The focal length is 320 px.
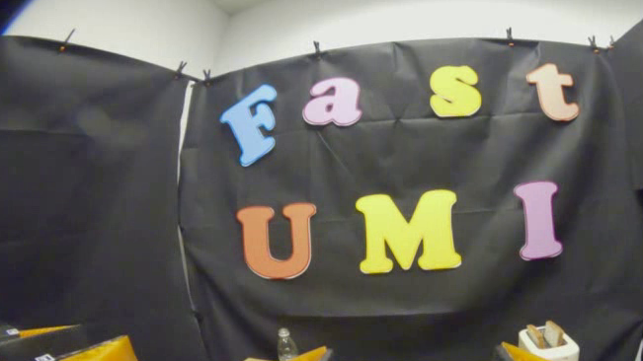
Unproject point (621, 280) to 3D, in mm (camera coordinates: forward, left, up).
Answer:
(686, -1040, -368)

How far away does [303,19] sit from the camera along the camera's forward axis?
5.144 feet

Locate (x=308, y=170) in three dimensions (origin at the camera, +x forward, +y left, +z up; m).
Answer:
(1.187, 0.049, 0.044)

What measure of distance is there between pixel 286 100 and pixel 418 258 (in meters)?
0.87

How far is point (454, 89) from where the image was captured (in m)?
1.11

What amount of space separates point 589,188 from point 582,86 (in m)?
0.51

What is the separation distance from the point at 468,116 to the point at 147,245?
1339mm

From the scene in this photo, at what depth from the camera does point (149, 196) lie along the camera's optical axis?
1131 millimetres

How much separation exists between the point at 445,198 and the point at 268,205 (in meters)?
0.65

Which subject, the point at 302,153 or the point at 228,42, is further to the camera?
the point at 228,42

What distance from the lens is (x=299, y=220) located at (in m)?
1.15

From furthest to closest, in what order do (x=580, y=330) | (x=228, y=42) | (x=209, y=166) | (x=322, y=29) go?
(x=228, y=42) > (x=322, y=29) > (x=209, y=166) > (x=580, y=330)

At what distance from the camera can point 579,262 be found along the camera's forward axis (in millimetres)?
790

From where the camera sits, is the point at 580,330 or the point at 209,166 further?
the point at 209,166

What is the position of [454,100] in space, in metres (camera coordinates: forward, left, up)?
(1.100, -0.481, 0.365)

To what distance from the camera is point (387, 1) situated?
1424 millimetres

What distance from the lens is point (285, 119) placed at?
4.082ft

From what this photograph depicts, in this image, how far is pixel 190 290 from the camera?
116.0 centimetres

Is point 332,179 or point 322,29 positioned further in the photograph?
point 322,29

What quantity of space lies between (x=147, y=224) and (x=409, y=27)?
1.47m

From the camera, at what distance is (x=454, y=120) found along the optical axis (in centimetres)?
108.1

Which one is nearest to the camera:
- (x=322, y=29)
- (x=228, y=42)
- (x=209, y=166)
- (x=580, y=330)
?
(x=580, y=330)

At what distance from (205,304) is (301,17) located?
1677 millimetres
